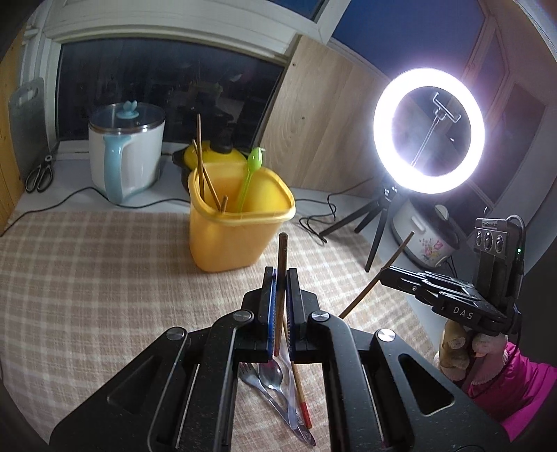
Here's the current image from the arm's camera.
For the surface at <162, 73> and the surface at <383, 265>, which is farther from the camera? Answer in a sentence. Of the surface at <162, 73> and the surface at <383, 265>, the one with the larger depth is the surface at <383, 265>.
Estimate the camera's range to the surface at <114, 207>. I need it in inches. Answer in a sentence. Relative to the camera, the surface at <114, 207> sits at a depth of 12.9 inches.
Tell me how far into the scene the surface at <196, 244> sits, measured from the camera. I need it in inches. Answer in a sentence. The image puts the surface at <196, 244> at a depth of 11.6 inches.
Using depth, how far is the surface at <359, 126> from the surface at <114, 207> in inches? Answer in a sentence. The 3D distance between the surface at <359, 126> and the surface at <114, 207> comes to 26.6 inches.
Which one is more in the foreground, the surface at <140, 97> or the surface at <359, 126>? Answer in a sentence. Between the surface at <140, 97> and the surface at <359, 126>, the one closer to the camera is the surface at <140, 97>.
